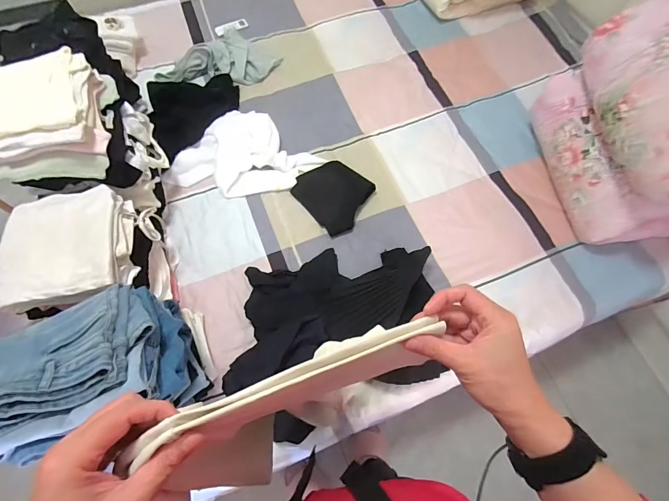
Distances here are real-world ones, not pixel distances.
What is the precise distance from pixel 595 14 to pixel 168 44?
175.9 cm

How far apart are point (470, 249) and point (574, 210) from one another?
33.6cm

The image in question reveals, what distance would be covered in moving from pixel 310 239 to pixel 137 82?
0.88 meters

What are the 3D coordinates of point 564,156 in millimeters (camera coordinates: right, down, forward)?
(709, -291, 1093)

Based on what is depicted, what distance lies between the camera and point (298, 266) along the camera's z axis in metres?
1.06

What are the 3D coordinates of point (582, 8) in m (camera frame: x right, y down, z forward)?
(1.051, -1.027, 1.501)

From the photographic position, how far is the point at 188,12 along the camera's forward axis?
1.52 m

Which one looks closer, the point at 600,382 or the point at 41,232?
the point at 41,232

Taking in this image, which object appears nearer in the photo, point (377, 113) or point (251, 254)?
point (251, 254)

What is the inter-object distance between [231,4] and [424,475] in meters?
2.08

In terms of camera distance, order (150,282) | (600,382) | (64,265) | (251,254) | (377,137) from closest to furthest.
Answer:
1. (64,265)
2. (150,282)
3. (251,254)
4. (377,137)
5. (600,382)

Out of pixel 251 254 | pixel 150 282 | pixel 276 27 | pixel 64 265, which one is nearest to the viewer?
pixel 64 265

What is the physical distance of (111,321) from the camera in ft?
2.10

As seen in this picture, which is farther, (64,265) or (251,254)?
(251,254)

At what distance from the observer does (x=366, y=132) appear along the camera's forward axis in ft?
4.14

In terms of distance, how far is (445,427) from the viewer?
4.018 ft

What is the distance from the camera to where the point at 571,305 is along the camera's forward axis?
3.382 feet

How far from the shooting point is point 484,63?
1446 mm

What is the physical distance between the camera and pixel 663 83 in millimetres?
833

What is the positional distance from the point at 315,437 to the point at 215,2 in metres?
1.75

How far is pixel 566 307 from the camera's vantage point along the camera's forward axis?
1030mm

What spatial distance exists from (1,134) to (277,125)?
0.75 m

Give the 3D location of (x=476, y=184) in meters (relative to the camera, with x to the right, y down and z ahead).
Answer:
(0.479, -0.225, 1.196)
